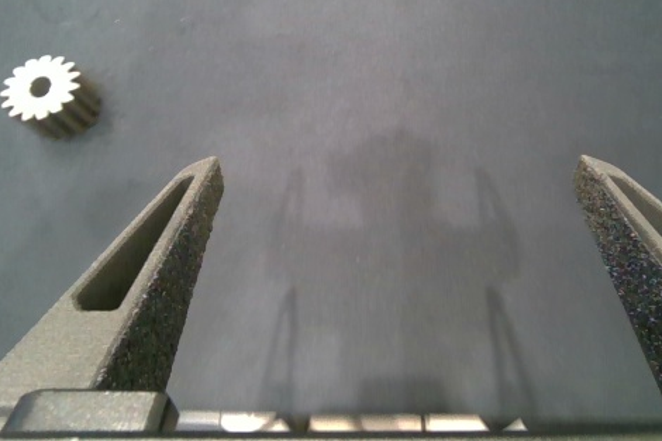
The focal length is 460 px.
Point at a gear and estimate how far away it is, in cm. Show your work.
Pixel: (50, 99)
Endpoints: (21, 119), (80, 78)
Size in pixels = sqrt((80 - 21)^2 + (119 - 78)^2) = 72 px
True size: about 3.8 cm
Distance = focal length * true size / size in pixels = 460 * 3.8 / 72 = 24.3 cm
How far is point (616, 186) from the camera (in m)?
0.107
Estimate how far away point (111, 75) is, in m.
0.286
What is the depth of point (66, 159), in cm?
26.5
